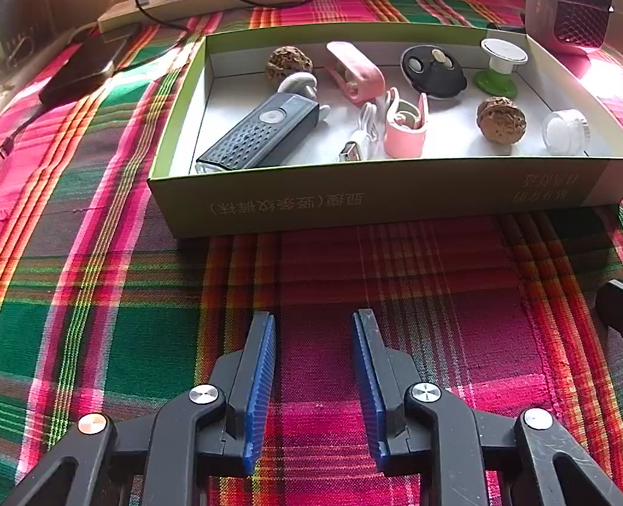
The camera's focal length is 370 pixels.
> Is the spot at <515, 78> at a shallower depth than the spot at <273, 415>? Write 1 for yes and 0 for no.
0
> The spot at <381, 67> — depth? Tell me briefly.
Measured from the camera, the spot at <381, 67> is 9.3 inches away.
> Distance from camera to the spot at <479, 173>: does it exceed 9 inches? Write 1 for yes and 0 for no.
0
> Where along the depth axis is the spot at <128, 351>, counting from the camera? Tell me briefly.
The camera is separated from the spot at <128, 351> by 5.0 inches.
